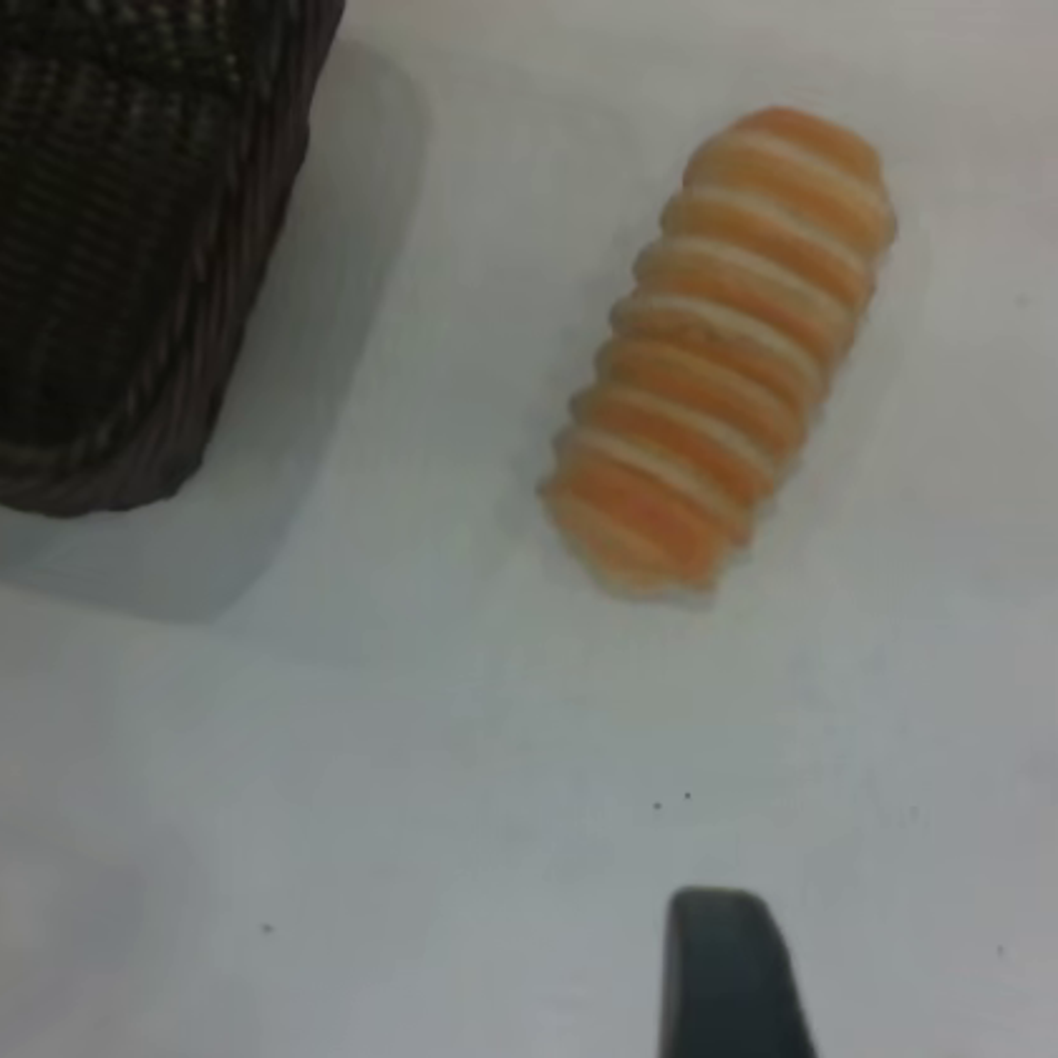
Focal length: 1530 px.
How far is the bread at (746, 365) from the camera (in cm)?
42.7
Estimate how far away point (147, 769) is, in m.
0.44
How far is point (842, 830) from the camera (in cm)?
41.4
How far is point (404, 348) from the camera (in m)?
0.47
